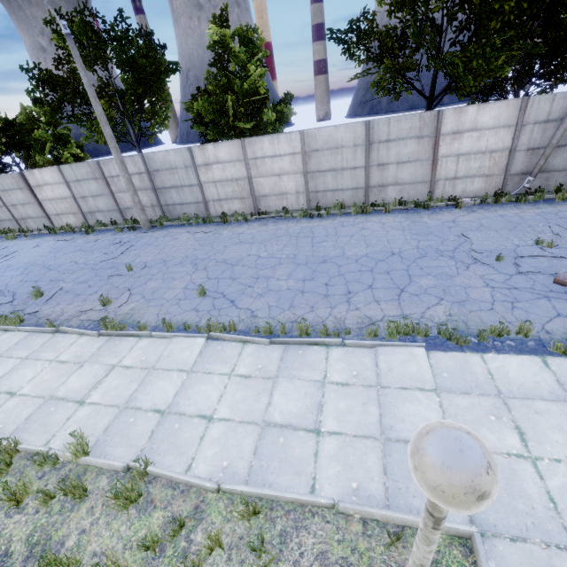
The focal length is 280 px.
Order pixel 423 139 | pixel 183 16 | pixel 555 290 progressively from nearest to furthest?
pixel 555 290
pixel 423 139
pixel 183 16

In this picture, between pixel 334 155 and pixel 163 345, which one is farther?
pixel 334 155

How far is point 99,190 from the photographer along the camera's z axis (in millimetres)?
16906

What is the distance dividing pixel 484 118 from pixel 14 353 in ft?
59.6

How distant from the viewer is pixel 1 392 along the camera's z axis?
21.7ft

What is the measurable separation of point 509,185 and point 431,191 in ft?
10.3

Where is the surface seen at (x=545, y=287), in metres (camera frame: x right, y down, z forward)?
(6.50, 0.10, 7.04)

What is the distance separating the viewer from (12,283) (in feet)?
39.8

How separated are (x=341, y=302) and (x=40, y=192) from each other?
2074 cm

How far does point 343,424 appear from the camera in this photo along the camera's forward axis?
4.80 metres

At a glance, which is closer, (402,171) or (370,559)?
(370,559)

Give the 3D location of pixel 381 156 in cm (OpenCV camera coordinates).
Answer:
(448, -582, 1297)

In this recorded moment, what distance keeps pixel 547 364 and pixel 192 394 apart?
677 cm

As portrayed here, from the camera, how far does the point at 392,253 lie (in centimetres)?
961

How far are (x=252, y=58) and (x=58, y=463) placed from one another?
52.4 feet

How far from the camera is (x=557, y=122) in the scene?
1099 cm

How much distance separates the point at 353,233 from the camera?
1152 cm

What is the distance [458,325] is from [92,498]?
7538 millimetres

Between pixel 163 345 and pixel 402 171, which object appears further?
pixel 402 171

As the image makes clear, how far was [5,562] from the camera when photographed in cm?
384

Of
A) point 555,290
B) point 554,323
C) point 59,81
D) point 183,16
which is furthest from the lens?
point 183,16

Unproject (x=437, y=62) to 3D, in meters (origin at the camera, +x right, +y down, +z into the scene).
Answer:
(7.22, -10.39, 13.32)

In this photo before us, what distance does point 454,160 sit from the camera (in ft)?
40.8
